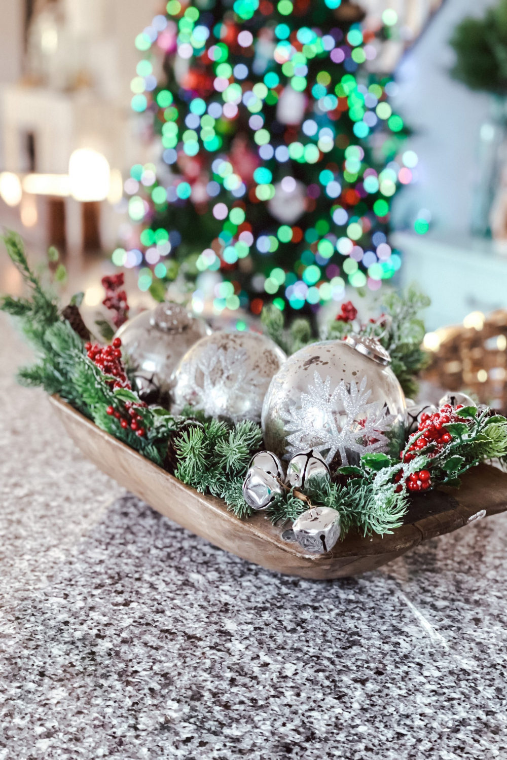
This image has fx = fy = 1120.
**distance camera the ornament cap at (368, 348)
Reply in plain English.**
Around 0.876 meters.

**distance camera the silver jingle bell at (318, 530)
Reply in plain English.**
Around 0.753 meters.

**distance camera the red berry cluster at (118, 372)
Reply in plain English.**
Around 0.914 meters.

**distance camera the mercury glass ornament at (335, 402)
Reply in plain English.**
Around 0.853 meters.

